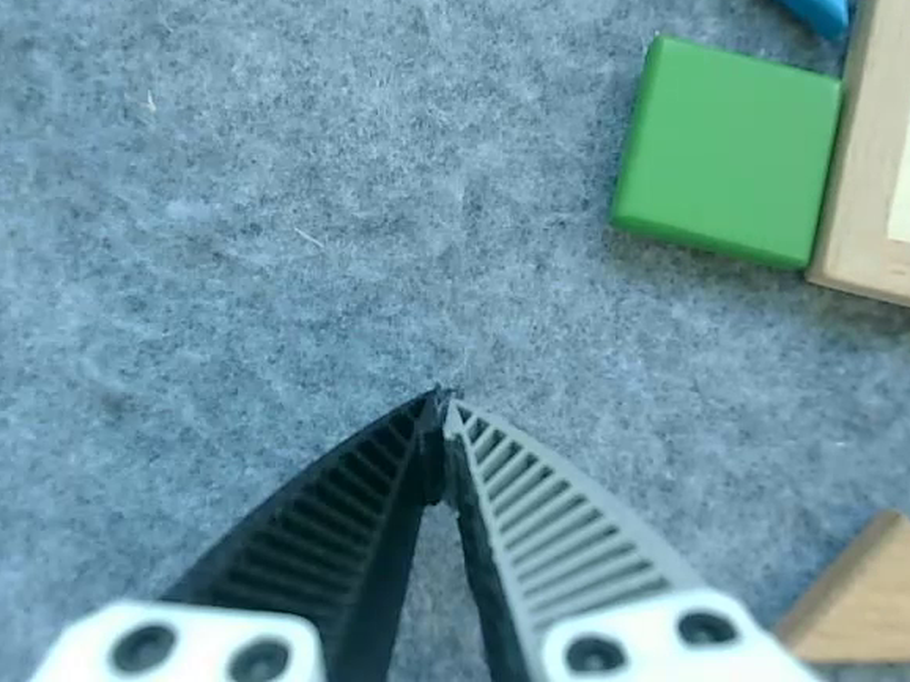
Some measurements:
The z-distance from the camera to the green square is 5 inches.
